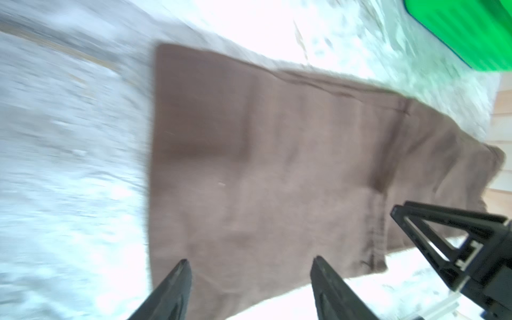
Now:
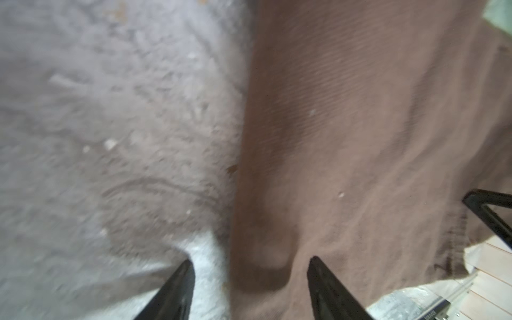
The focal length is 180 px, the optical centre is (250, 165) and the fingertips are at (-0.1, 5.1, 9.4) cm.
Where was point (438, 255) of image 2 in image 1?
[363, 253]
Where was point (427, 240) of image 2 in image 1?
[341, 235]
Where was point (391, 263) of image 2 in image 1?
[304, 251]
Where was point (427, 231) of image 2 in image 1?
[339, 227]
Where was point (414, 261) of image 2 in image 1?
[332, 253]
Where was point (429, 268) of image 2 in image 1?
[354, 263]
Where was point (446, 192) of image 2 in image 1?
[349, 195]
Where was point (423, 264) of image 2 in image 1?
[343, 257]
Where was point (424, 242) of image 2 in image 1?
[339, 237]
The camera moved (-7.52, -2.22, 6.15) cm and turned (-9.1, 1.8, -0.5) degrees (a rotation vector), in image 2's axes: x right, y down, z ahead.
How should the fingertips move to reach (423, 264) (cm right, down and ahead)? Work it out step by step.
In image 1: (343, 257)
Lens distortion: small
Without the rotation = (343, 257) rotated by (9.1, -1.8, 0.5) degrees = (330, 223)
Shift in x = 330 − 423 = -93 px
Pixels from centre = 330 − 250 = 80 px
Depth = (focal length × move right − pixels from centre × move ahead) ÷ shift = (180 × (-7.52) − 80 × 6.15) ÷ (-93) = (-1353.6 − 492) ÷ (-93) = -1845.6 ÷ (-93) = 19.8 cm
Right of the camera ≈ 19.2 cm
Down from the camera ≈ 10.2 cm
Offset = (right, down, depth) − fingertips = (19.2, 10.2, 19.8) − (-0.1, 5.1, 9.4) = (19.3, 5.1, 10.4) cm
Between the fingers? no
